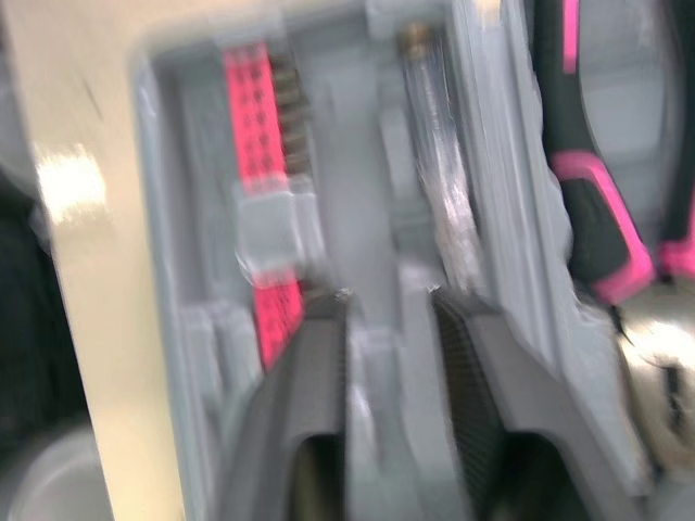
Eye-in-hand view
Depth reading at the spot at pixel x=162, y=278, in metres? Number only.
0.15

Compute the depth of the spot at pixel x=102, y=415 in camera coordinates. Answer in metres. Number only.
0.17

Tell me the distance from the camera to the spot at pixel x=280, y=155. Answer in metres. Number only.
0.14

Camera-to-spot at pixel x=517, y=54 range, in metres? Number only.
0.13

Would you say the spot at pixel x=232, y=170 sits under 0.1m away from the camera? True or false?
False.

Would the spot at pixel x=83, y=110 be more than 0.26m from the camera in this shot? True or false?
False.

